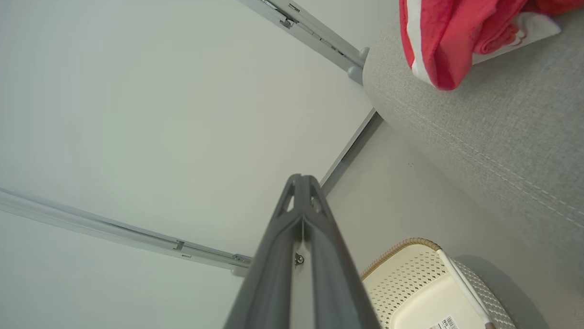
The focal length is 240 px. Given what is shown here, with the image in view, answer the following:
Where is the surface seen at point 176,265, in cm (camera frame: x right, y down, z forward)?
(-45.6, 39.9, 92.1)

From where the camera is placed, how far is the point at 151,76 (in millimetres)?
717

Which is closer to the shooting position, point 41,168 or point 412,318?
point 412,318

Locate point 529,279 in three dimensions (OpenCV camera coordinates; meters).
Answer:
(0.395, 0.190, 0.365)

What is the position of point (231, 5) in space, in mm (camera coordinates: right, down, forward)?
(-171, -450, 654)

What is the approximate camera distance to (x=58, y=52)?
653 millimetres

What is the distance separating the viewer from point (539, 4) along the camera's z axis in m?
0.146

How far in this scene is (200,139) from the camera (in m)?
0.833

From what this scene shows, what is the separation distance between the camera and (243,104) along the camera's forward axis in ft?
2.596

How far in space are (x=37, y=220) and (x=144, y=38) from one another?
0.754 metres

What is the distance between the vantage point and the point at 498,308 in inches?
13.31

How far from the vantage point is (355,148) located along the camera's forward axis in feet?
3.196

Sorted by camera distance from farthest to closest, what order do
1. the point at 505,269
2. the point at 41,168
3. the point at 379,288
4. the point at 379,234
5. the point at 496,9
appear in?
the point at 41,168 > the point at 379,234 > the point at 379,288 > the point at 505,269 > the point at 496,9

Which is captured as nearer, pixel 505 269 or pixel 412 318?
pixel 505 269

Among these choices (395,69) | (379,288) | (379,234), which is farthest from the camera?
(379,234)

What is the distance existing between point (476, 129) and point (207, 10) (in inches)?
28.61

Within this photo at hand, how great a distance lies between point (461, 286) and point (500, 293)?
0.173 m

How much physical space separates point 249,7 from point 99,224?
0.971 m

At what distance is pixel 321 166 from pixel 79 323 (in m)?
1.286

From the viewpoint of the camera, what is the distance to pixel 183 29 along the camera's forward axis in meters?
0.668

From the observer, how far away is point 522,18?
0.153 m

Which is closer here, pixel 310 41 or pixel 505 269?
pixel 505 269

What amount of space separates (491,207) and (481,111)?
0.300 ft
